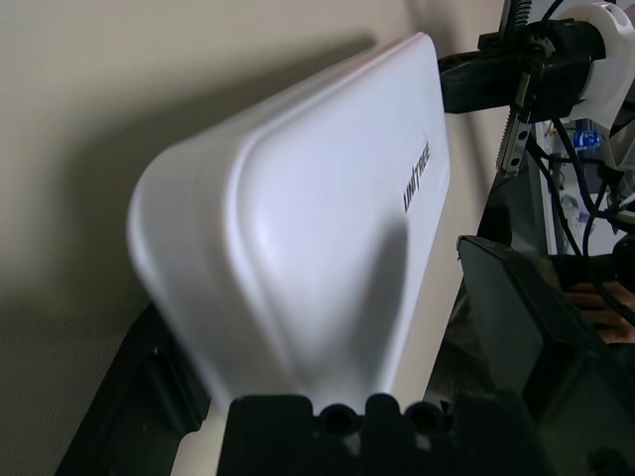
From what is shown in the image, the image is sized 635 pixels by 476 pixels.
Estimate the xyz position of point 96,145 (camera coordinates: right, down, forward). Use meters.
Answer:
(-0.054, -0.023, 0.095)

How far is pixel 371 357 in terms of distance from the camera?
108 mm

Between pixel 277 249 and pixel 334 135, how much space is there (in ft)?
0.13

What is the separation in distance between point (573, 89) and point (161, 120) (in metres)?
0.24

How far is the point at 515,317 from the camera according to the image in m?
0.09

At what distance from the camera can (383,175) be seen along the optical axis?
0.406ft

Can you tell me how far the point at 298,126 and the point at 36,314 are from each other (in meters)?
0.07

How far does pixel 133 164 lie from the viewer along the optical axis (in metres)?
0.10

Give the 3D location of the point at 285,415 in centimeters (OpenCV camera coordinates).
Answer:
(-0.5, 2.8, 6.2)

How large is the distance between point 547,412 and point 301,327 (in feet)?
0.17

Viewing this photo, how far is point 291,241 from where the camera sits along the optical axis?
7.7 centimetres

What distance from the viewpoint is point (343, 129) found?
0.336 ft

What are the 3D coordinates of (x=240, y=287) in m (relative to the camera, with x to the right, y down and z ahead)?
(-0.014, 0.008, 0.071)

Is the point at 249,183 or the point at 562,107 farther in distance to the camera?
the point at 562,107

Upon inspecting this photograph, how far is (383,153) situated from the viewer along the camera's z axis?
125 mm

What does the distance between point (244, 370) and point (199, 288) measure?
0.066ft

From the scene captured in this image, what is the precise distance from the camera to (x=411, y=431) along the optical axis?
2.34 inches

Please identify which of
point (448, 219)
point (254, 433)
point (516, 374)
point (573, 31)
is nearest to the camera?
point (254, 433)

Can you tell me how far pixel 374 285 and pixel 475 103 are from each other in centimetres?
19.1

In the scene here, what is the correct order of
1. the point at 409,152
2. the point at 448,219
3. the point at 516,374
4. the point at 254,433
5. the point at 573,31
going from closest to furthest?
the point at 254,433 < the point at 516,374 < the point at 409,152 < the point at 573,31 < the point at 448,219

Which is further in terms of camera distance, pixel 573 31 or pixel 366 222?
pixel 573 31

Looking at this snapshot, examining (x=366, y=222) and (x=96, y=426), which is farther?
(x=366, y=222)

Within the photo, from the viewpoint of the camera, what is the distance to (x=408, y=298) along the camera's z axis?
0.458 ft
